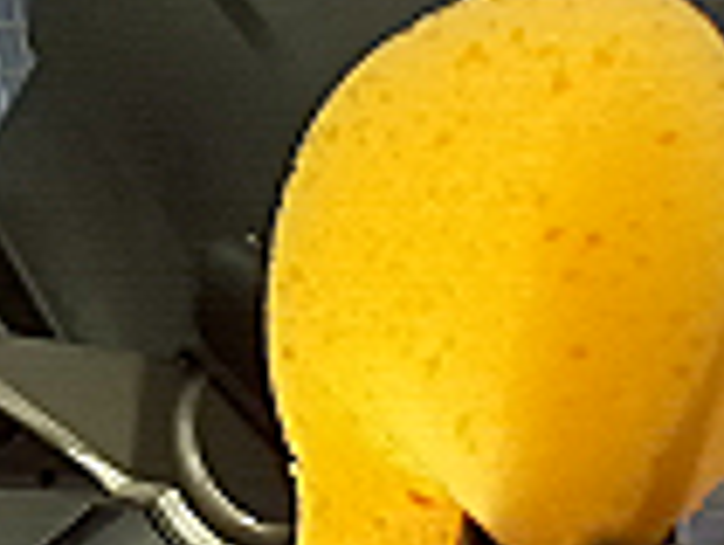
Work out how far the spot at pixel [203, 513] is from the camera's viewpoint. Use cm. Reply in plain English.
Its depth is about 30 centimeters.

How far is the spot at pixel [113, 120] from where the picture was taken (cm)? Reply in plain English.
Depth: 39 centimeters.

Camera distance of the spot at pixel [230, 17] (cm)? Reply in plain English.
33 centimeters or so.

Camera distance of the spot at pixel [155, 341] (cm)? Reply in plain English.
Somewhere near 45 centimeters.

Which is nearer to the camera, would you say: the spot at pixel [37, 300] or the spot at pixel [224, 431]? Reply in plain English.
It's the spot at pixel [224, 431].

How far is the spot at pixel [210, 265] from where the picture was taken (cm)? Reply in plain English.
About 37 centimeters.

